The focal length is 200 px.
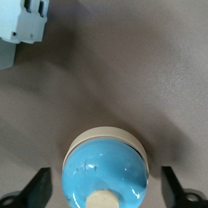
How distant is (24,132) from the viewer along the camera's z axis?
156 millimetres

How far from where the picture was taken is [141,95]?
139mm

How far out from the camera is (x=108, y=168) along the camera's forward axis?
12.1 centimetres

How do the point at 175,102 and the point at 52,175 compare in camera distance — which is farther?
the point at 52,175

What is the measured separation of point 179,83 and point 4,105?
0.126 meters

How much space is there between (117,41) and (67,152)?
0.091 m

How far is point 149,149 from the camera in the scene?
0.151 meters

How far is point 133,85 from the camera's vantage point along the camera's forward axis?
13.7cm

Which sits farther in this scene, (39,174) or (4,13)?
(39,174)

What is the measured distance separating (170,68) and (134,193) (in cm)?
8.4

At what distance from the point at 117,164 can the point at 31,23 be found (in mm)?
96

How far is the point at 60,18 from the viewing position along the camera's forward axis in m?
0.129

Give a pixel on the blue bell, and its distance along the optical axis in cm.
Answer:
(105,178), 11.9 cm

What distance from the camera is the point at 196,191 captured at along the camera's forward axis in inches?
4.32

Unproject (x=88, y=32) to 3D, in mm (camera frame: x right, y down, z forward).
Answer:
(-10, -46, 130)

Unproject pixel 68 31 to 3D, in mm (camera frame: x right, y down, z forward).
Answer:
(-23, -47, 131)

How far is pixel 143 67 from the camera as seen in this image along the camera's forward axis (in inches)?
5.23
